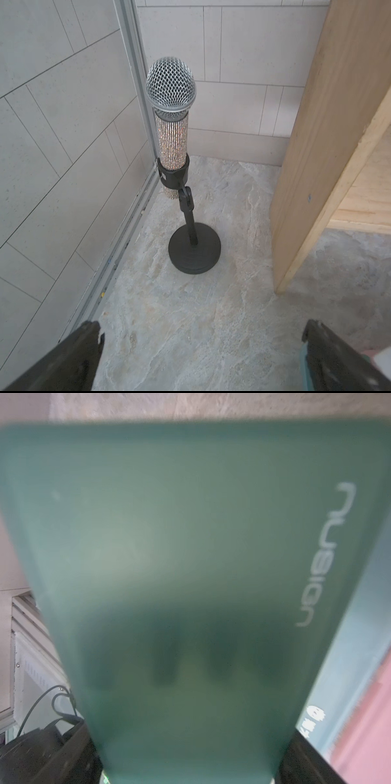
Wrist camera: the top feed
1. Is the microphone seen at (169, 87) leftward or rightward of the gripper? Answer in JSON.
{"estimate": "left"}
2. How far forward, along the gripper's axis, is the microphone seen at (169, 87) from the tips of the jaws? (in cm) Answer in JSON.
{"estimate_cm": 18.4}
